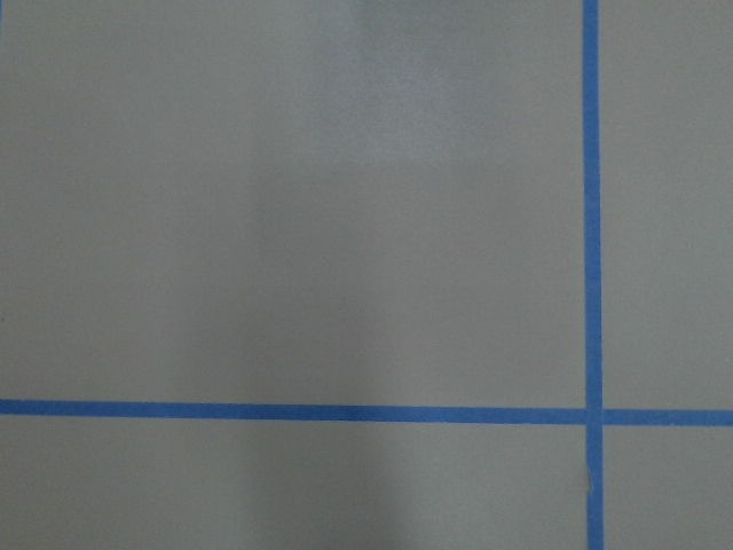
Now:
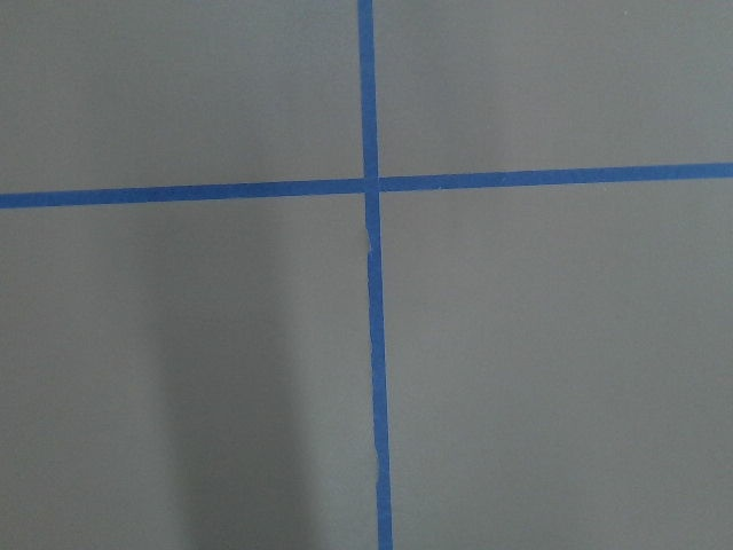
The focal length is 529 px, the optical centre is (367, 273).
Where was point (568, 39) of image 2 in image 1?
out of view
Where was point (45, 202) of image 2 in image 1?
[214, 412]
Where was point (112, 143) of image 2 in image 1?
[288, 353]
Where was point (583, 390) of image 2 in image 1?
out of view
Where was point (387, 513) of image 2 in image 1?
out of view
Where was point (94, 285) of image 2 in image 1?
[259, 504]
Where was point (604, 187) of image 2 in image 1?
out of view
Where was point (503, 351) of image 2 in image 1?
out of view
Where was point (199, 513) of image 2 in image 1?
out of view
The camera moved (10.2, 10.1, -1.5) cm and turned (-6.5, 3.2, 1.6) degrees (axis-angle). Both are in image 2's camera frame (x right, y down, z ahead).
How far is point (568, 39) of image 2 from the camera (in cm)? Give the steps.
In image 1: out of view, so can't triangulate
Depth by eye ~ 35.6 cm
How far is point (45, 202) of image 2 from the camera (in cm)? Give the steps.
In image 1: (214, 412)
Lens distortion: small
Corrected for the turn = (214, 412) rotated by (6.5, -3.2, -1.6) degrees = (189, 356)
Parallax in y = 356 - 202 = 154 px
Pixels from centre = 356 - 273 = 83 px
Depth = (focal length * move down - pixels from centre * move ahead) / parallax = (529 * 10.1 - 83 * (-1.5)) / 154 = (5342.9 - (-124.5)) / 154 = 5467.4 / 154 = 35.5 cm
